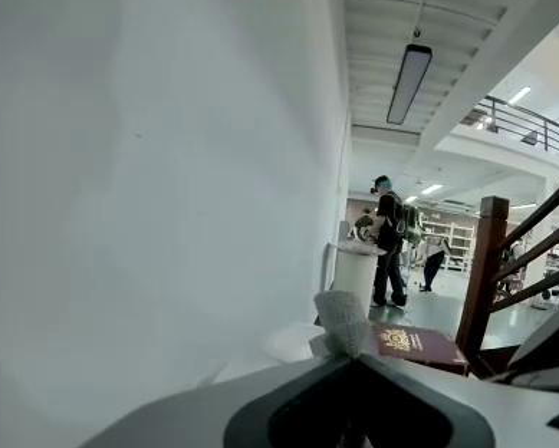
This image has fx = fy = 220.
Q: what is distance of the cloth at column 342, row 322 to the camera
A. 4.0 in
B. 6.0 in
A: A
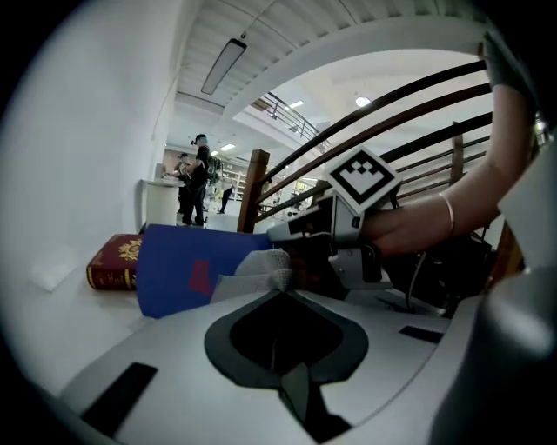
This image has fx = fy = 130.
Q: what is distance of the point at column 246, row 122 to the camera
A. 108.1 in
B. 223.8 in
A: A
